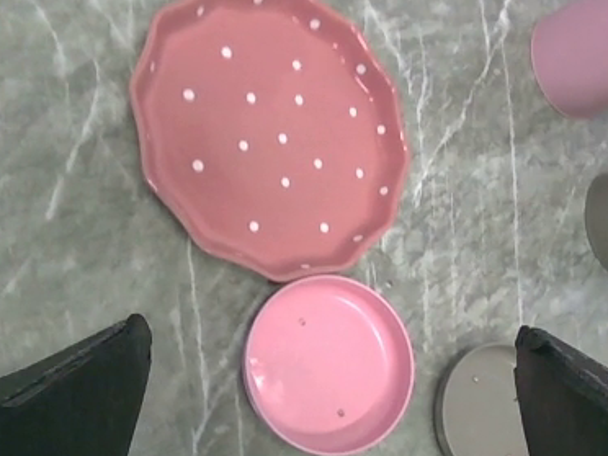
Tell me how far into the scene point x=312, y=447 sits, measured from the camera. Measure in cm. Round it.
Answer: Somewhere near 38 cm.
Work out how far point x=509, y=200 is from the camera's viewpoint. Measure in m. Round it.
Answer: Roughly 0.54 m.
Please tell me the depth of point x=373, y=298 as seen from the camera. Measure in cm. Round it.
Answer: Close to 42 cm.
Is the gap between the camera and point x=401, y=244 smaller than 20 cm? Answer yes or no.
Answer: no
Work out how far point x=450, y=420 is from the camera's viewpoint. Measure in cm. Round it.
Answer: That's 46 cm.
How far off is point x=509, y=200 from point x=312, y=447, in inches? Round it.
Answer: Just about 11 in.
